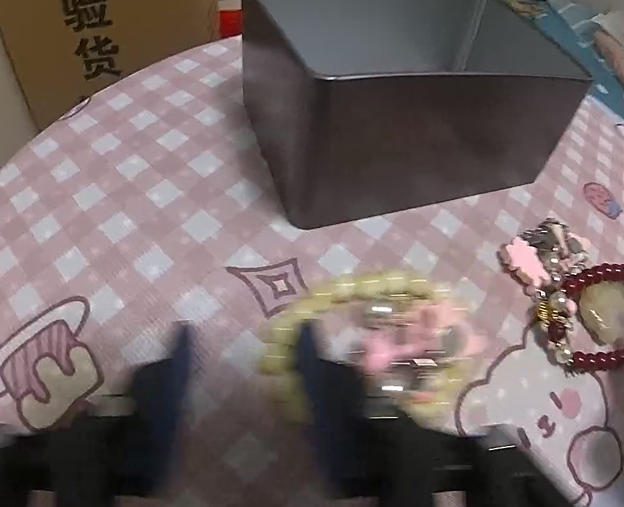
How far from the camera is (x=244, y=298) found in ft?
0.46

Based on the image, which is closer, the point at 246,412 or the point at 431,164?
the point at 246,412

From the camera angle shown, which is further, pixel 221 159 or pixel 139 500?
pixel 221 159

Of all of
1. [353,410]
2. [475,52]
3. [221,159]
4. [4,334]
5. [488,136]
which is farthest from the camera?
[475,52]

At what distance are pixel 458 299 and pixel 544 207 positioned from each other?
0.08 metres

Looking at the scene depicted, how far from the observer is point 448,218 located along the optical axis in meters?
0.17

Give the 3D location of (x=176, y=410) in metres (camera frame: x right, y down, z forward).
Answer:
(-0.029, 0.035, 0.080)

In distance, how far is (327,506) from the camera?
104mm

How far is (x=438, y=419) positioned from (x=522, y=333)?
0.05 metres

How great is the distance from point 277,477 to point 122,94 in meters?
0.20

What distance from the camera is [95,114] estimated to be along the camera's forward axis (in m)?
0.18

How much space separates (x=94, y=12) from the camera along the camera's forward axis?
58.6 centimetres

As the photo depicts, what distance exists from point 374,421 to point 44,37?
0.90 metres

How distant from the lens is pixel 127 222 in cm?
15.0

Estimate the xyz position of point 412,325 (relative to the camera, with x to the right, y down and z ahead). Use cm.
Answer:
(3.7, 2.6, 14.1)

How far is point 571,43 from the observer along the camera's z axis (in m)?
1.07

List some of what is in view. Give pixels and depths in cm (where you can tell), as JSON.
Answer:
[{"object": "pink checked desk", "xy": [131, 220], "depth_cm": 15.0}, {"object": "pale yellow bead bracelet", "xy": [351, 343]}, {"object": "open dark grey metal box", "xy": [403, 122], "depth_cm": 12.3}]

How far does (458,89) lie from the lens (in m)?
0.12
